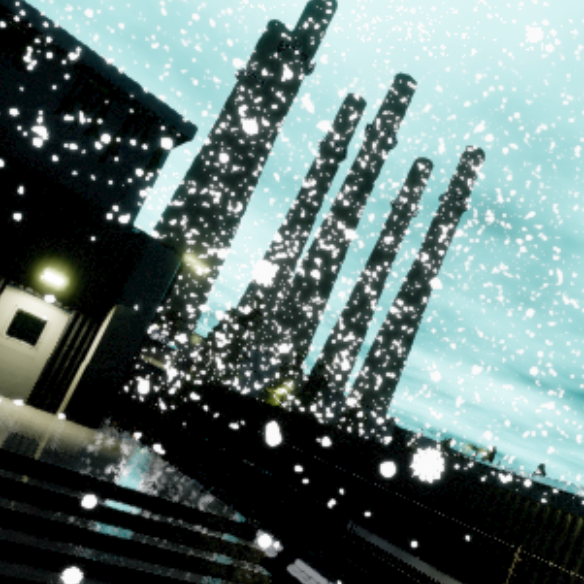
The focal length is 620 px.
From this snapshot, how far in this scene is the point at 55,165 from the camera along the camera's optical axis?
31.7m

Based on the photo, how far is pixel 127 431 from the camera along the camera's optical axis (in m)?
18.3

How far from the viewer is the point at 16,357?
1563 centimetres

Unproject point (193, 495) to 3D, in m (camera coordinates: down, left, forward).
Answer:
(4.04, 1.84, 12.00)

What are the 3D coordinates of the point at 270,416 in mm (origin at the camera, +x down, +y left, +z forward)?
(4942, 673, 23761)

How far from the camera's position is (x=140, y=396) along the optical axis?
2136 inches

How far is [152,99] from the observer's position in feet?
107

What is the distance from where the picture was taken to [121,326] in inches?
650

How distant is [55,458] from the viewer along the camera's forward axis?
10181 millimetres

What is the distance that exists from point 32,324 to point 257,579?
8803 mm

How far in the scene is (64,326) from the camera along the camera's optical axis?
16.1 m

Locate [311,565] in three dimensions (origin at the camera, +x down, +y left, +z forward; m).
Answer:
(8.15, -0.63, 17.48)

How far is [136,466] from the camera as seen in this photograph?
42.2 feet
